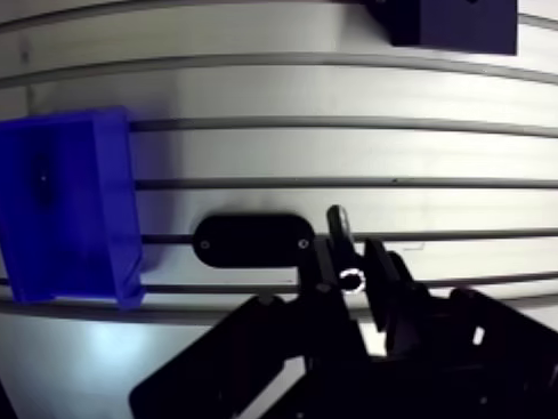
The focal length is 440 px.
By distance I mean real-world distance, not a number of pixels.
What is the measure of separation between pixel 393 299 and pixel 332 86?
0.23 m

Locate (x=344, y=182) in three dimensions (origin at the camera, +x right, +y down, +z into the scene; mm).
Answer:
(54, -23, 364)

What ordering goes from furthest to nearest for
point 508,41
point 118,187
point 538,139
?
1. point 538,139
2. point 118,187
3. point 508,41

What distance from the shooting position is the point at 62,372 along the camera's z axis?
16.35 inches

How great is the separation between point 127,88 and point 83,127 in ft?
0.17

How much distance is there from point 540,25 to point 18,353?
62.2 centimetres

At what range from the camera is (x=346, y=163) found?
1.161ft

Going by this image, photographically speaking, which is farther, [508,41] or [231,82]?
[231,82]

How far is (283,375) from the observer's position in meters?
0.42

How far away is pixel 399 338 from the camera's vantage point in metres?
0.13

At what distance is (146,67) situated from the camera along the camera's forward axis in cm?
32.9

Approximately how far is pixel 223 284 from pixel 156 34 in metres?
0.22

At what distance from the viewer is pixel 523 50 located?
31.9 centimetres

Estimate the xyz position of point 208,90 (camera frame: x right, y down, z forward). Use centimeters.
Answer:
(-5.5, -9.3, 33.1)

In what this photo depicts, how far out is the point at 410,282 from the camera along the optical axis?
141mm

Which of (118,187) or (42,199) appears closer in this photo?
(118,187)

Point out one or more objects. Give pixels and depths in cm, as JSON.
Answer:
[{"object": "bolt", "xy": [339, 224], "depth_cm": 19.0}]

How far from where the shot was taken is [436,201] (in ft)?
1.20
